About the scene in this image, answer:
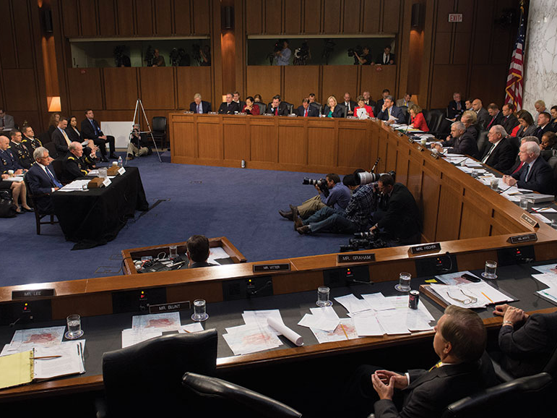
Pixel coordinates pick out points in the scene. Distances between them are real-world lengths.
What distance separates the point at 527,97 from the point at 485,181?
23.4ft

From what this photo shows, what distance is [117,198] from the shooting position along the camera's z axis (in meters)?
6.40

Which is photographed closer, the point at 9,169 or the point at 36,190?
the point at 36,190

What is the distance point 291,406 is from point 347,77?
11256 mm

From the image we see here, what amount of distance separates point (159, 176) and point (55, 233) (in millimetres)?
3510

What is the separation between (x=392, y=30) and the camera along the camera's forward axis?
41.3 feet

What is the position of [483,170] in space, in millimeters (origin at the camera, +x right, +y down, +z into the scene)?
(2442, -460, 5915)

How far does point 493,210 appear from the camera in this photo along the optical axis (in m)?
4.25

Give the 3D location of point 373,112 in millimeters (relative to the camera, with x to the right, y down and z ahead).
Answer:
(2172, -2217, 11343)

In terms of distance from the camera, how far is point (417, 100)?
42.2 ft

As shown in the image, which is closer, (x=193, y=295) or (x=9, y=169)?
(x=193, y=295)

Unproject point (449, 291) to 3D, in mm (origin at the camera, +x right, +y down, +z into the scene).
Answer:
(1088, 526, 3153)

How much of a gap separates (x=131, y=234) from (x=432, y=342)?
448 centimetres

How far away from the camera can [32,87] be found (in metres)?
13.7

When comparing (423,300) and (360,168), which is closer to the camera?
(423,300)

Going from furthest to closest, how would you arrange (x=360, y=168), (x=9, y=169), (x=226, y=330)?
(x=360, y=168) > (x=9, y=169) > (x=226, y=330)

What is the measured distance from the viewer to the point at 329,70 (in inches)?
511

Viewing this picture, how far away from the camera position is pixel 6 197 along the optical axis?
7.25m

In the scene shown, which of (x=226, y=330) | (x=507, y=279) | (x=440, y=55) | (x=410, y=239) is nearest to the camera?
(x=226, y=330)

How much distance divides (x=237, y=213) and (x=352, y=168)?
3.46m

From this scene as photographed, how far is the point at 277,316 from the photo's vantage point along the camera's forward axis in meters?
2.86

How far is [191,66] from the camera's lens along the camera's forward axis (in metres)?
13.7

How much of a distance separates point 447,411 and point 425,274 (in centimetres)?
165
